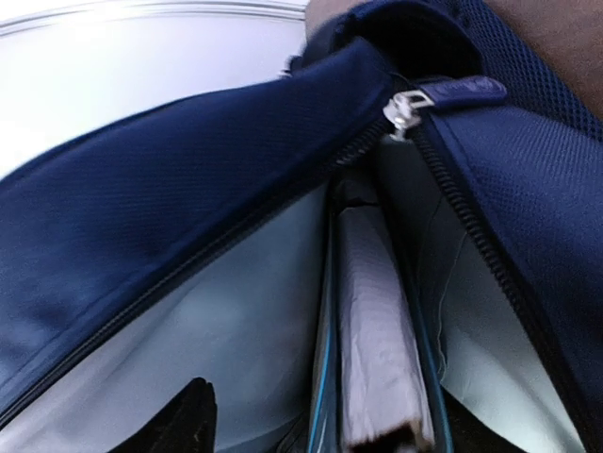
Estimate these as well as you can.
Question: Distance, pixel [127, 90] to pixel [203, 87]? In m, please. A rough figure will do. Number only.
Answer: 0.15

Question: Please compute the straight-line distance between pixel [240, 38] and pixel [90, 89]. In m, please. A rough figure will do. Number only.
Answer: 0.31

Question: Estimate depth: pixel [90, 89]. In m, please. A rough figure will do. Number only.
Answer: 0.46

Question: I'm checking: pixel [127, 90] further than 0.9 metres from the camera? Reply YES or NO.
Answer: NO

